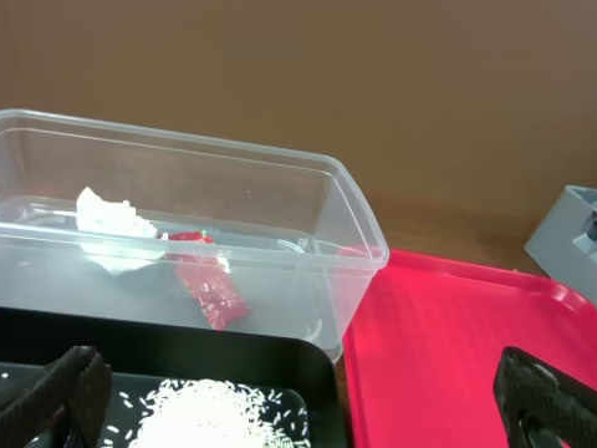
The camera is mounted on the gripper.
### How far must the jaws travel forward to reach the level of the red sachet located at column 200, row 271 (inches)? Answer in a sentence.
Moving straight along its axis, the tool tip reaches the level of the red sachet located at column 200, row 271 after 5.7 in.

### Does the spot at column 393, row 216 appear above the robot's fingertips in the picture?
Yes.

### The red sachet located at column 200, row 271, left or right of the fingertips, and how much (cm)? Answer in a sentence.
To line the gripper up with the red sachet located at column 200, row 271, it needs to move 6.4 cm to the left.

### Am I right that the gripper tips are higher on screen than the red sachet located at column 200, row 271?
No.

